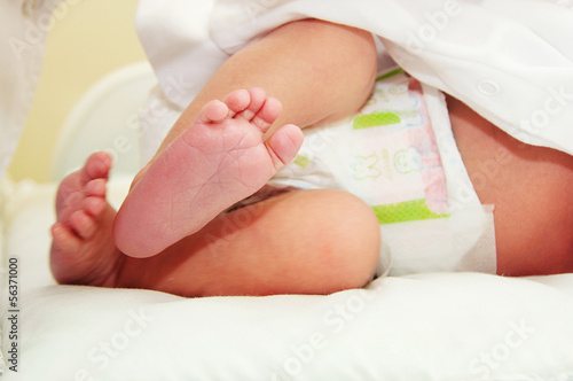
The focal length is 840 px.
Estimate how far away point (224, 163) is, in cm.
29.9
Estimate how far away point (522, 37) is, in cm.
34.8
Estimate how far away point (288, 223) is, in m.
0.339
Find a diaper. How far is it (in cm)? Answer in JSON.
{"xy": [402, 179], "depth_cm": 36.2}
